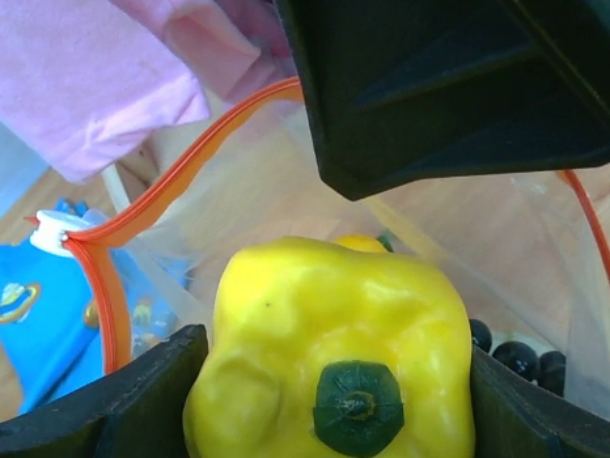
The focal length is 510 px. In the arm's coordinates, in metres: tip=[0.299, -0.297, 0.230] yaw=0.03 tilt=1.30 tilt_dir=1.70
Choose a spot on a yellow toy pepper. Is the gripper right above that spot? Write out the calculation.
Yellow toy pepper: at (329, 414)
Where the gripper would land: (330, 345)
Offset right in the picture ≈ 0.014 m
Offset up in the picture ≈ -0.025 m
Picture right, in the arm's axes = (cos(yaw), sin(yaw)) = (cos(0.03), sin(0.03)) = (1.000, 0.030)
Picture up, in the arm's axes = (-sin(yaw), cos(yaw)) = (-0.030, 1.000)
Move = offset right · picture right + offset up · picture up = 0.014 · (1.000, 0.030) + (-0.025) · (-0.030, 1.000) = (0.015, -0.025) m
New position = tip + move = (0.299, -0.297) + (0.015, -0.025) = (0.314, -0.322) m
Distance to move = √(0.015² + (-0.025)²) = 0.029 m
Lined up (within 0.02 m)? 0.029 ≥ 0.02, so no
